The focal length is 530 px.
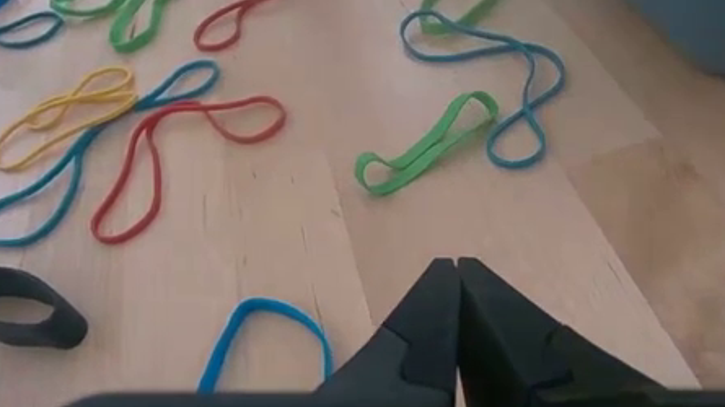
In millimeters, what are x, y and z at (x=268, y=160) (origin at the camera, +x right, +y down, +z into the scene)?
(-43, -20, 247)

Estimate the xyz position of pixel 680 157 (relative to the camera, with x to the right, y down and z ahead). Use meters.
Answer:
(0.129, -0.019, 0.204)

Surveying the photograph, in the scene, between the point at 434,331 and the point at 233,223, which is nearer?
the point at 434,331

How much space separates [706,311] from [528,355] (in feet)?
0.451

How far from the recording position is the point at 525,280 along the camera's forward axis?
185 millimetres

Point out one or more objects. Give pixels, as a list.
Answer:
- black ring (10, 308)

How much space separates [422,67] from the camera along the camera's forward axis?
0.876 ft

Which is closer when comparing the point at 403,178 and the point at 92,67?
the point at 403,178

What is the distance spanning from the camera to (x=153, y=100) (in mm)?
289

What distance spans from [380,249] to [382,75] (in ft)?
0.344

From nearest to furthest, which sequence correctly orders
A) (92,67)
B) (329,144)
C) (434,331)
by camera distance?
(434,331) < (329,144) < (92,67)

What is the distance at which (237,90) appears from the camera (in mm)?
284

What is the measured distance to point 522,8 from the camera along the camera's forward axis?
283 millimetres

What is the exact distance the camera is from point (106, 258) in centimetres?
23.0

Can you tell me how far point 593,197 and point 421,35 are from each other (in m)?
0.136

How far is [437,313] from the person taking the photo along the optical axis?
77 mm

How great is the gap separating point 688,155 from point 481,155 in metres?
0.084

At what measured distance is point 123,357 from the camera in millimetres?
199
